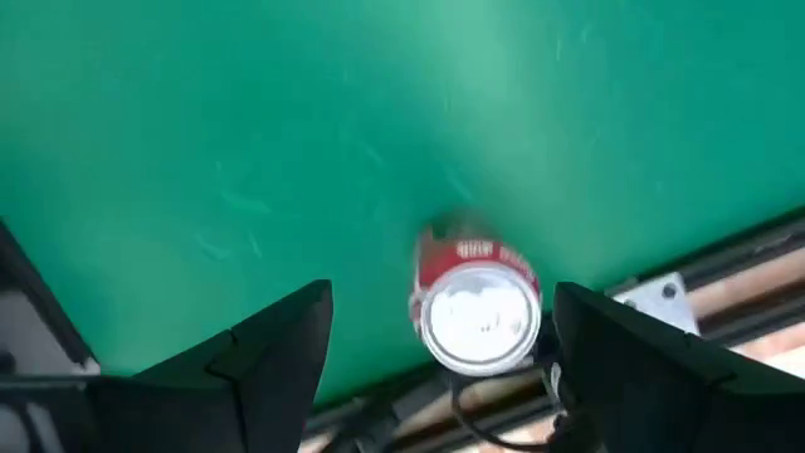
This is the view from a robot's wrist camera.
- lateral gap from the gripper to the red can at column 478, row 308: right by 2.3 centimetres
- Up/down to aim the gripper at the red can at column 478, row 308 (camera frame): down
